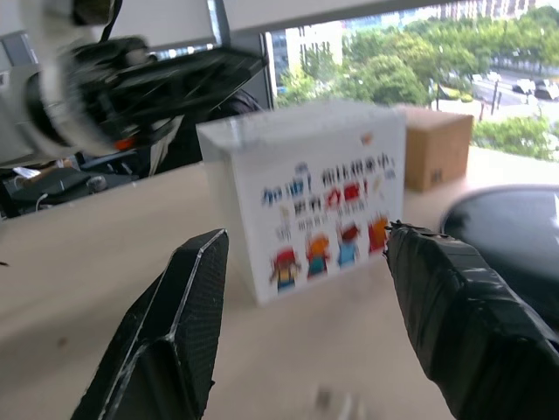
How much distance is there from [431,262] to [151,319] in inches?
2.32

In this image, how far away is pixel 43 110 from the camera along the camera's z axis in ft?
0.674

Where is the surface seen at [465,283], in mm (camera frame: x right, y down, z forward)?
(37, 14, 65)

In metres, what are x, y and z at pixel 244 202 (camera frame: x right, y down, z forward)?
(-0.021, -0.006, 0.261)

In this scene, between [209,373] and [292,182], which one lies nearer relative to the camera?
[209,373]

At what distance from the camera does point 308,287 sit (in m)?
0.307

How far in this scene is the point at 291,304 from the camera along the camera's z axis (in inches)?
11.68

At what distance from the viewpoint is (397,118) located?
277mm

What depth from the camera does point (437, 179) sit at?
46.1 cm

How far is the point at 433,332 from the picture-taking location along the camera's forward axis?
0.235ft

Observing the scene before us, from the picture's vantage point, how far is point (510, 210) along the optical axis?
0.376 metres

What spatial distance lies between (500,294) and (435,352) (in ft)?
0.060

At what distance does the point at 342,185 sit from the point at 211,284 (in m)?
0.212

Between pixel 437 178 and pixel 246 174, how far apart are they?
0.316m

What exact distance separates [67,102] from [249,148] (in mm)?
115

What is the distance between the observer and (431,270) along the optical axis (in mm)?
74

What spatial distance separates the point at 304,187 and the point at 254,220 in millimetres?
46

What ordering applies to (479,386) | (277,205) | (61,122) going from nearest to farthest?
(479,386) → (61,122) → (277,205)

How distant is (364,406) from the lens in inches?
7.81

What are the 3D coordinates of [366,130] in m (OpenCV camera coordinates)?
(0.074, -0.063, 0.272)

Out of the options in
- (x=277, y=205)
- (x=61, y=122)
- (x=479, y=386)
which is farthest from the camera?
(x=277, y=205)

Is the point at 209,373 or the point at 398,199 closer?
the point at 209,373

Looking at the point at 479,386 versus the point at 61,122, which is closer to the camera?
the point at 479,386
